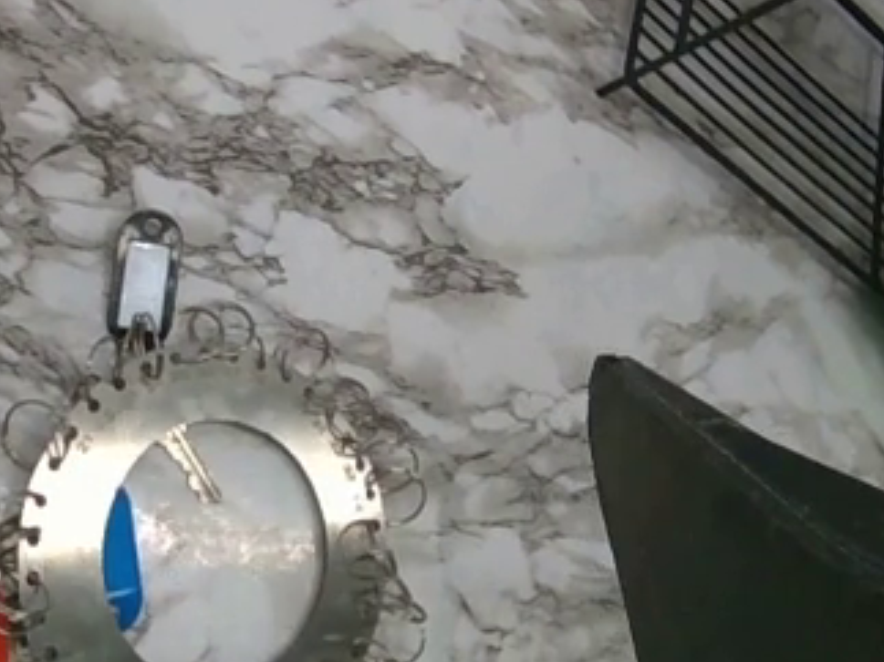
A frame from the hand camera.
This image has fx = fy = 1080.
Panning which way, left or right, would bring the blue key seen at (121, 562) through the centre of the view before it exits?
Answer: Left
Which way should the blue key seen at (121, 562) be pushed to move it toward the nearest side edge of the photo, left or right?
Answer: Left
